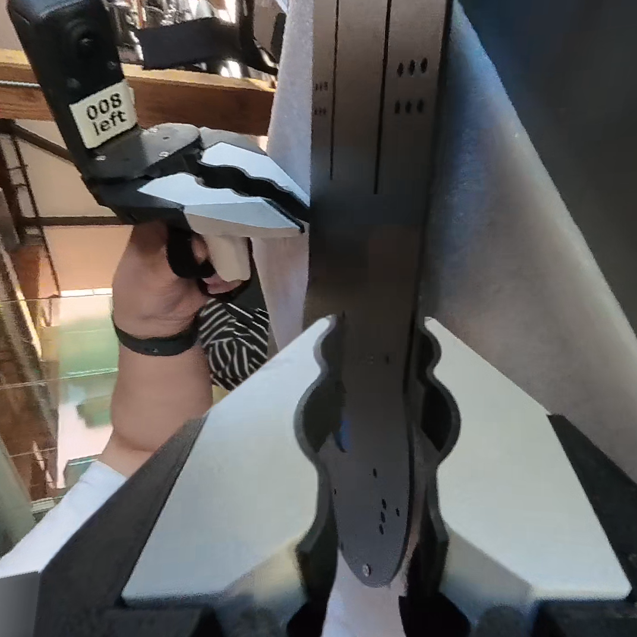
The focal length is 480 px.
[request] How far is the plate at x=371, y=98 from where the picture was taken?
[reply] 6.9 inches.
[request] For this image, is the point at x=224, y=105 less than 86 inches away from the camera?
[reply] Nope.
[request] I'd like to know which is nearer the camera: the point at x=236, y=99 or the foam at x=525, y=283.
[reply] The foam at x=525, y=283.
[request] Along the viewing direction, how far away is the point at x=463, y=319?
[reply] 5.9 inches.
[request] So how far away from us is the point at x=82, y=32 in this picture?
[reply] 11.5 inches.
